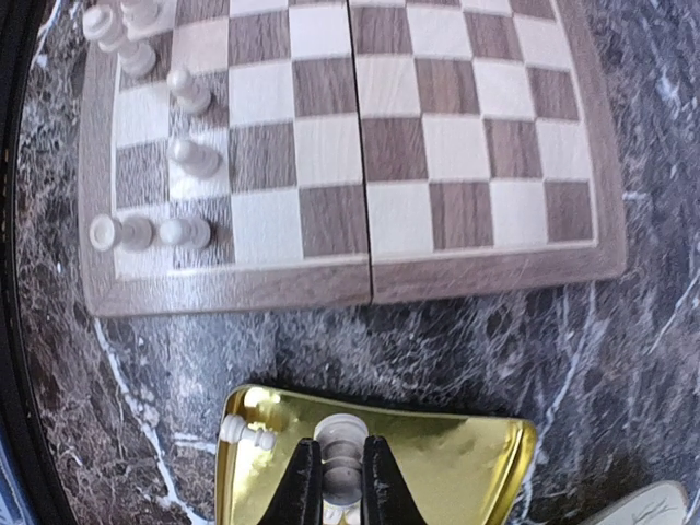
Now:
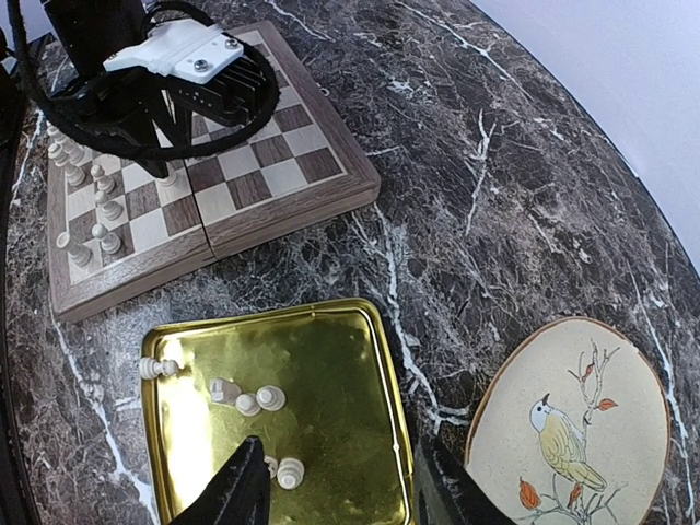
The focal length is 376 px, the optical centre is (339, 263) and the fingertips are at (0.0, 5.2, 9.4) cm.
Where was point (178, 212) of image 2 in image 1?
[330, 214]
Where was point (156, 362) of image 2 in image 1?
[247, 429]
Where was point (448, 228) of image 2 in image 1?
[641, 339]
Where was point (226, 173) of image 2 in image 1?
[433, 164]
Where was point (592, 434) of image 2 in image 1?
out of view
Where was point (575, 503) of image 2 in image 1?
out of view
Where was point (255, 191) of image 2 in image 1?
[471, 225]
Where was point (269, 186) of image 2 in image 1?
[495, 223]
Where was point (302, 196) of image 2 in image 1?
[533, 263]
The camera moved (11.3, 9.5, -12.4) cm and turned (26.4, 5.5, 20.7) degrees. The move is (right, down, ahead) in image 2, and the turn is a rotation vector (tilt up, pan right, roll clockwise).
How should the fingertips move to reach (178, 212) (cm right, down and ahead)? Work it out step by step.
Match in image 1: (330, 214)
Lens distortion: small
With the camera's turn undone = (330, 214) rotated by (-26.4, -5.5, -20.7) degrees = (307, 403)
Disparity in y = 403 − 212 = 191 px
Pixels from centre = 403 − 263 = 140 px
Depth = (focal length × move down − pixels from centre × move ahead) / disparity = (376 × 9.5 − 140 × (-12.4)) / 191 = (3572 − (-1736)) / 191 = 5308 / 191 = 27.8 cm
Right of the camera ≈ -12.8 cm
Down from the camera ≈ -4.0 cm
Offset = (right, down, depth) − fingertips = (-12.8, -4.0, 27.8) − (0.0, 5.2, 9.4) = (-12.8, -9.2, 18.4) cm
Between the fingers? no
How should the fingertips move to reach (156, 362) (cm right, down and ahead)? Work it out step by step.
Match in image 1: (247, 429)
Lens distortion: large, but it has little effect on this depth
With the camera's turn undone = (247, 429) rotated by (-26.4, -5.5, -20.7) degrees = (295, 769)
Disparity in y = 769 − 362 = 407 px
Pixels from centre = 769 − 263 = 506 px
Depth = (focal length × move down − pixels from centre × move ahead) / disparity = (376 × 9.5 − 506 × (-12.4)) / 407 = (3572 − (-6274.4)) / 407 = 9846.4 / 407 = 24.2 cm
Right of the camera ≈ -13.2 cm
Down from the camera ≈ 7.1 cm
Offset = (right, down, depth) − fingertips = (-13.2, 7.1, 24.2) − (0.0, 5.2, 9.4) = (-13.2, 1.9, 14.8) cm
Between the fingers? no
